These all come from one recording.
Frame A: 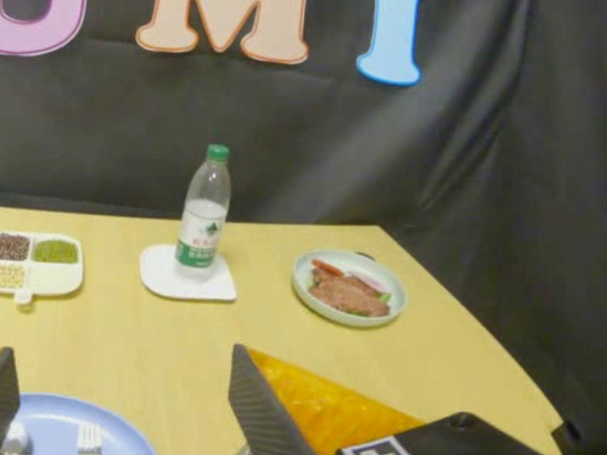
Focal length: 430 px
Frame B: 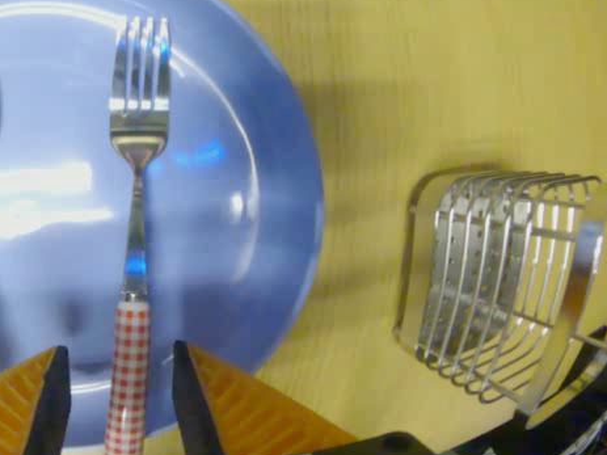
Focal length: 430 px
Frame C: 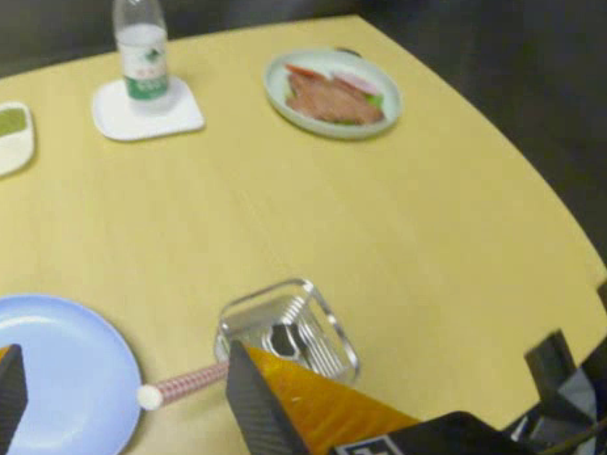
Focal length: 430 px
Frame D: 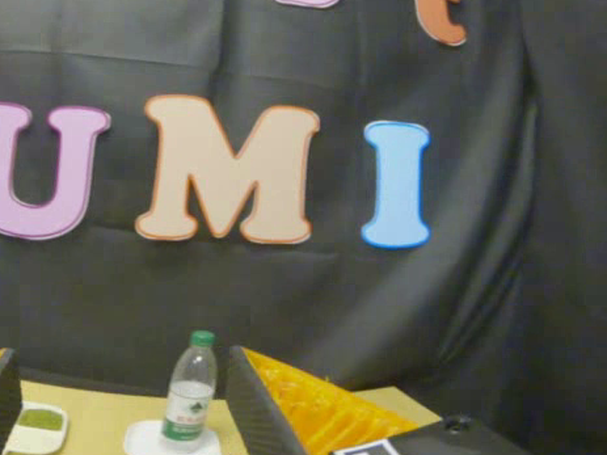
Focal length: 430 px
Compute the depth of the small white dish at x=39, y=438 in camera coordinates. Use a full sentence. The depth of the small white dish at x=39, y=438 is 45.6 centimeters.
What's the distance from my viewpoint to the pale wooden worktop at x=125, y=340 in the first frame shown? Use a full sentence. The pale wooden worktop at x=125, y=340 in the first frame shown sits 47.2 centimeters from the camera.
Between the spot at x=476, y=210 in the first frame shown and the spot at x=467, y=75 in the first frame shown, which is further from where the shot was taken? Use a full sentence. Of the spot at x=467, y=75 in the first frame shown and the spot at x=476, y=210 in the first frame shown, the one farther from the camera is the spot at x=476, y=210 in the first frame shown.
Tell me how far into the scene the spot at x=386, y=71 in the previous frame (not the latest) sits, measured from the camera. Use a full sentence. The camera's distance to the spot at x=386, y=71 in the previous frame (not the latest) comes out to 69.5 centimeters.
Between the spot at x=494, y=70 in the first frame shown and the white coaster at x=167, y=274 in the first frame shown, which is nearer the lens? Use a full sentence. Depth-wise, of the white coaster at x=167, y=274 in the first frame shown and the spot at x=494, y=70 in the first frame shown, the nearer is the white coaster at x=167, y=274 in the first frame shown.
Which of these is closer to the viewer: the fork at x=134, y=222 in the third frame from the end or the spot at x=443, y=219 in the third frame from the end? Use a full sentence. Looking at the fork at x=134, y=222 in the third frame from the end and the spot at x=443, y=219 in the third frame from the end, what sits nearer the lens is the fork at x=134, y=222 in the third frame from the end.
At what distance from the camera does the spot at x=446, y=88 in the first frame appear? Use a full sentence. The distance between the lens and the spot at x=446, y=88 in the first frame is 95.3 centimeters.
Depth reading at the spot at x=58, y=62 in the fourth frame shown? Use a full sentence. By my estimate, the spot at x=58, y=62 in the fourth frame shown is 66.5 centimeters from the camera.
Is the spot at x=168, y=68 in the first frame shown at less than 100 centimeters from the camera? yes
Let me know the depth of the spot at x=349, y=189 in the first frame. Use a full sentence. Seen from the camera, the spot at x=349, y=189 in the first frame lies at a depth of 98.1 centimeters.
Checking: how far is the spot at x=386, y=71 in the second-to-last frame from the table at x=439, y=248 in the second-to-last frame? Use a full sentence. The table at x=439, y=248 in the second-to-last frame lies at a distance from the spot at x=386, y=71 in the second-to-last frame of about 39.8 centimeters.
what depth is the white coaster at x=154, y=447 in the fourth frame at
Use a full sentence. Relative to the camera, the white coaster at x=154, y=447 in the fourth frame sits at a depth of 53.5 centimeters.
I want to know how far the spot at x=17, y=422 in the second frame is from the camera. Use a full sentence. From the lens, the spot at x=17, y=422 in the second frame is about 8.2 centimeters away.
